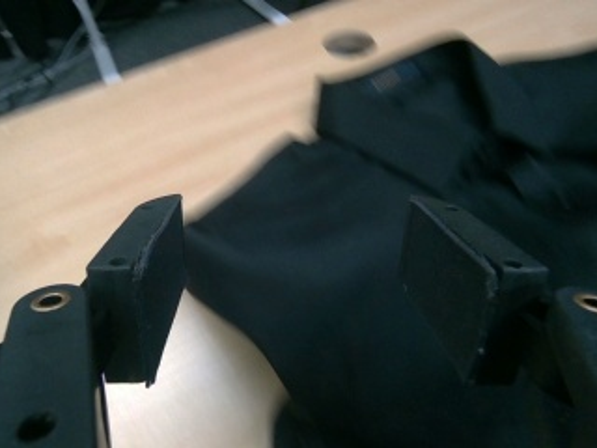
which is nearer, the spot at (349, 137) or the spot at (416, 28)
The spot at (349, 137).
Can you tell how far the spot at (532, 56) is from the camera?
Around 0.376 m.
depth of the spot at (344, 391)
Around 0.191 m.
For this image, determine the depth of the spot at (310, 30).
Around 0.424 m.
Check: the spot at (193, 331) nearer than 0.1 m to camera?
No.
how far is it the spot at (90, 241) to the spot at (532, 56)
Around 0.398 m.
depth from camera for the spot at (90, 241)
Around 0.258 m.
